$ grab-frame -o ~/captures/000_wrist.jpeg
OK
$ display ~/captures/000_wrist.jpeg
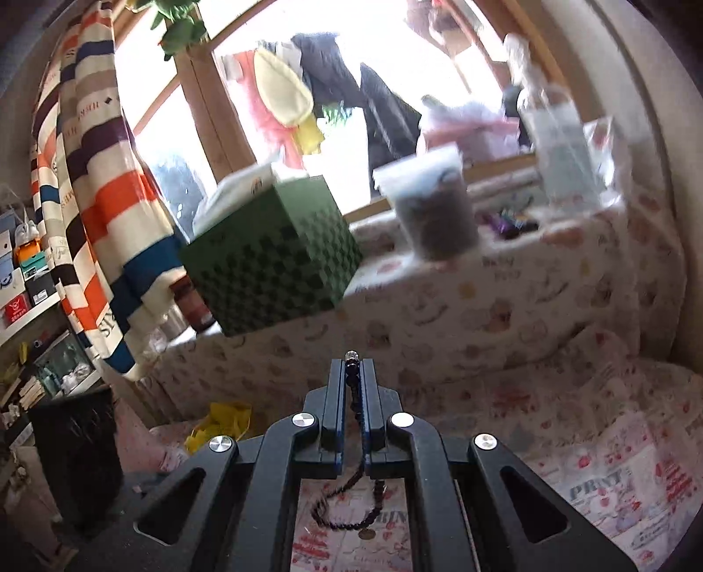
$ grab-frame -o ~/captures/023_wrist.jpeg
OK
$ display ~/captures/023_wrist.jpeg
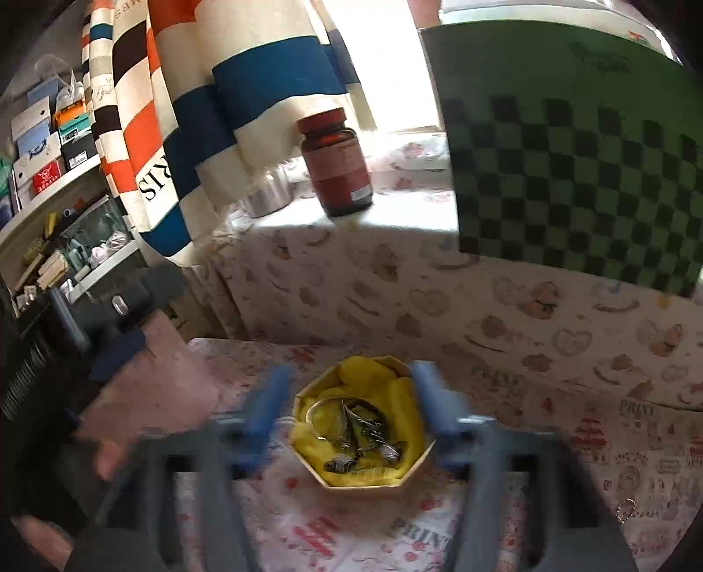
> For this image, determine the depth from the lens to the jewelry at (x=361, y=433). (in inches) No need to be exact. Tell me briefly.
The depth of the jewelry at (x=361, y=433) is 8 in.
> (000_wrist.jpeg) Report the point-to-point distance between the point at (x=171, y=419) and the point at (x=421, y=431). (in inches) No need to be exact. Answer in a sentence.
The vector from the point at (x=171, y=419) to the point at (x=421, y=431) has a length of 30 in.
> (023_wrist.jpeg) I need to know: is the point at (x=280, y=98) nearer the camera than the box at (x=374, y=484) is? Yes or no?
no
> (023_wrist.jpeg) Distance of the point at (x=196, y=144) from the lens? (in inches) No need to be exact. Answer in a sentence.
In camera coordinates, the point at (x=196, y=144) has a depth of 7 in.
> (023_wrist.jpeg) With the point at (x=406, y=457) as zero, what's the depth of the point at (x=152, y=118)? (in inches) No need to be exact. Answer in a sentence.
The point at (x=152, y=118) is farther from the camera than the point at (x=406, y=457) by 2 in.
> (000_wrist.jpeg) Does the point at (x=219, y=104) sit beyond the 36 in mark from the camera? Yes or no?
no
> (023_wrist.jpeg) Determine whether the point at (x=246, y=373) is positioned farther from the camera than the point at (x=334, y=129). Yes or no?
yes
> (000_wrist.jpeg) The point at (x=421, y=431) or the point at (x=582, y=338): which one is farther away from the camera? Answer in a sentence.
Comparing the point at (x=421, y=431) with the point at (x=582, y=338), the object at greater depth is the point at (x=582, y=338).
